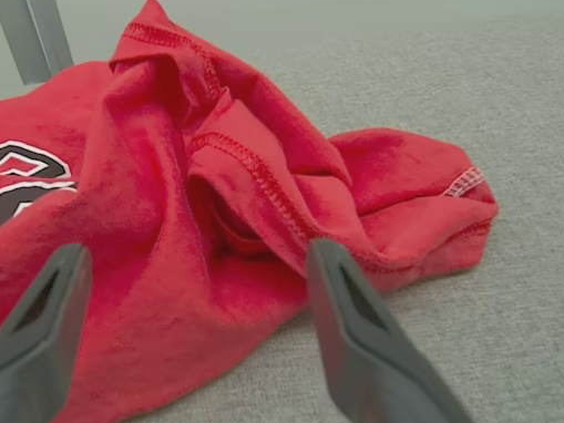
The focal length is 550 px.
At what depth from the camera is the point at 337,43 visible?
406 mm

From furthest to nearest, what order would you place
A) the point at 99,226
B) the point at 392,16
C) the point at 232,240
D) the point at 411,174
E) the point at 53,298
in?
the point at 392,16 → the point at 411,174 → the point at 232,240 → the point at 99,226 → the point at 53,298

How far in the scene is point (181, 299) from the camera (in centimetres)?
16.3

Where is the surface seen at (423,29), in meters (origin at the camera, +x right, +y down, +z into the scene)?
(0.101, -0.132, 0.423)

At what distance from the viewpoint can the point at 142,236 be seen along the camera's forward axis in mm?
161

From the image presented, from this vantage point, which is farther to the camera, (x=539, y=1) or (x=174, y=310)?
(x=539, y=1)

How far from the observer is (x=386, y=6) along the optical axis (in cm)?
69.7

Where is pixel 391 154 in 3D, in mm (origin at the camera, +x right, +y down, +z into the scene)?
(42, -23, 229)

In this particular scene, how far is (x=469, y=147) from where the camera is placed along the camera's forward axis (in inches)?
11.19

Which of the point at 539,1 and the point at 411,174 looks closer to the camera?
the point at 411,174

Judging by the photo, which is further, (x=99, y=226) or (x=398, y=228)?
(x=398, y=228)

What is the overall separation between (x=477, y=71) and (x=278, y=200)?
0.750 ft

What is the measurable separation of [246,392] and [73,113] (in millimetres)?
170

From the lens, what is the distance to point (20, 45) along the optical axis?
2.136ft

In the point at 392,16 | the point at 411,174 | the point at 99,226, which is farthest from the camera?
the point at 392,16

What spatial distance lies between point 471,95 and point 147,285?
236 mm

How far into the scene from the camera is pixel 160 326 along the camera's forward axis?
16.1 centimetres

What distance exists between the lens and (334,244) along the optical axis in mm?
107

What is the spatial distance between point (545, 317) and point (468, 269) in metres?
0.029

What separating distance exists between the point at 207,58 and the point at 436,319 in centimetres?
12.3

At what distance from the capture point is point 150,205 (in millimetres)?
164

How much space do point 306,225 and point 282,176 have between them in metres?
0.017

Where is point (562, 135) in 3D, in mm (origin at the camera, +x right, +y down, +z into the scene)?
(134, -37, 293)
